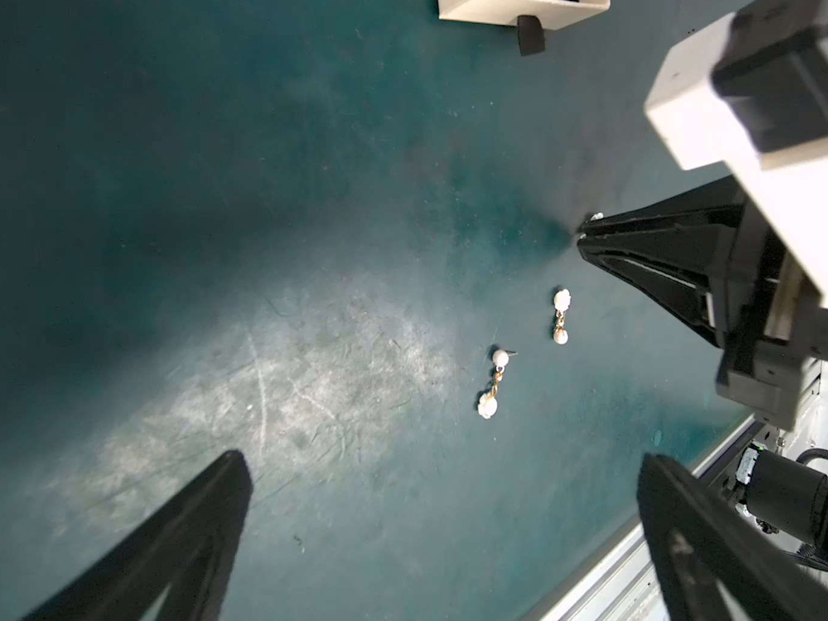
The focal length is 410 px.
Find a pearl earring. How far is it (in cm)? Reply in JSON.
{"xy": [562, 298], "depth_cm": 22.9}
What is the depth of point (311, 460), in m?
0.154
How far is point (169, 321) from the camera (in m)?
0.123
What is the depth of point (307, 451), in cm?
15.3
